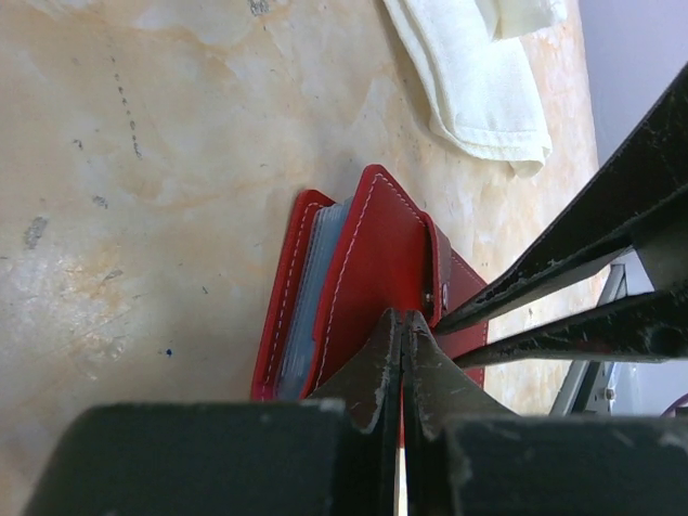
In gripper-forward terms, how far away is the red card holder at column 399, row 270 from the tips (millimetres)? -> 15
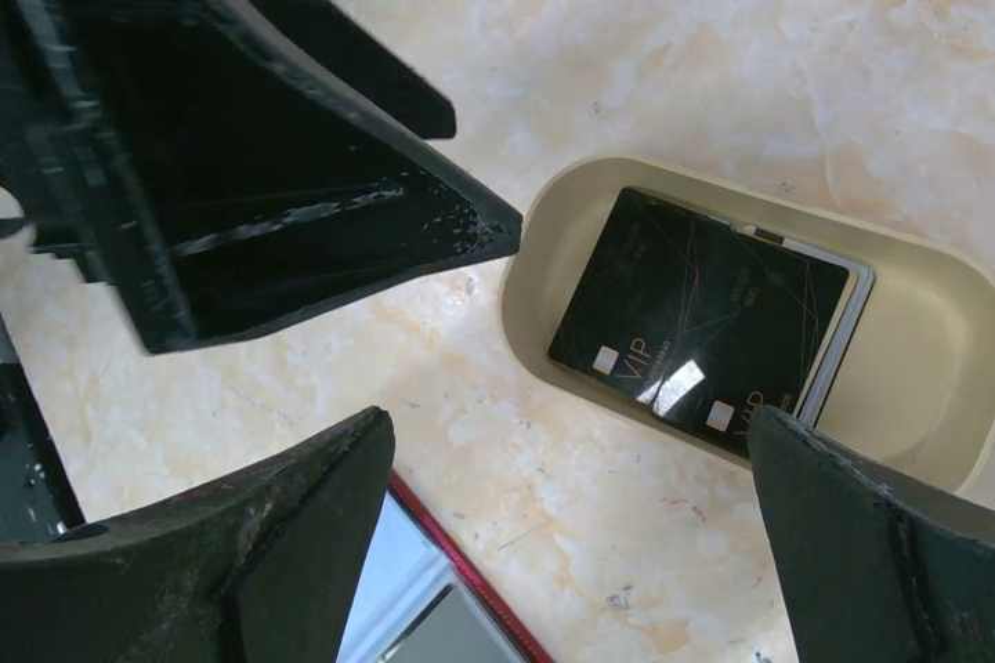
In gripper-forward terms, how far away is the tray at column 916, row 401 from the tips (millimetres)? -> 53
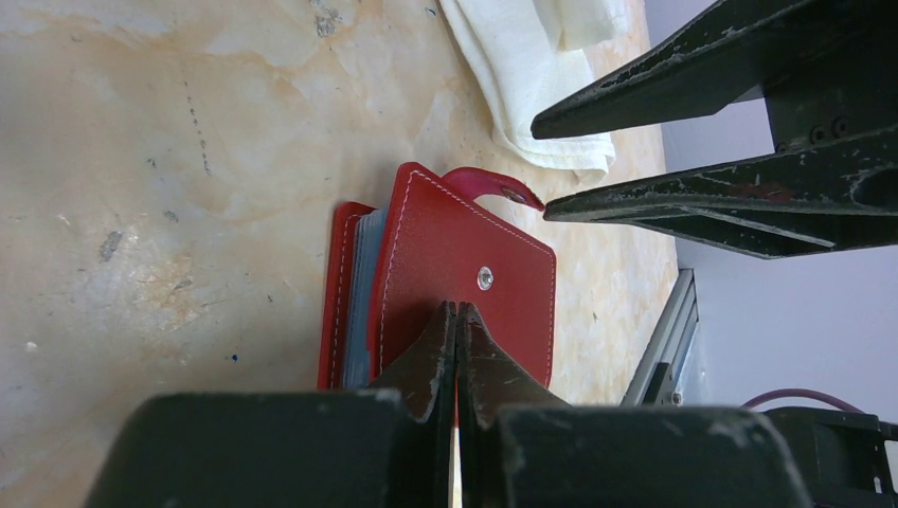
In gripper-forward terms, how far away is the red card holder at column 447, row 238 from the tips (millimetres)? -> 19
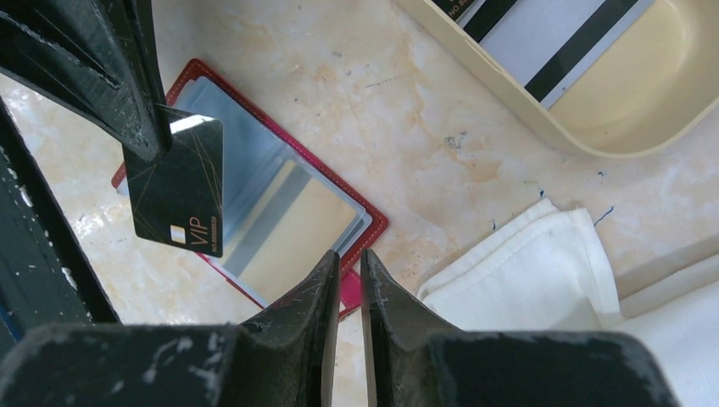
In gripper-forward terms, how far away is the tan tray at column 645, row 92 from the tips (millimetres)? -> 100
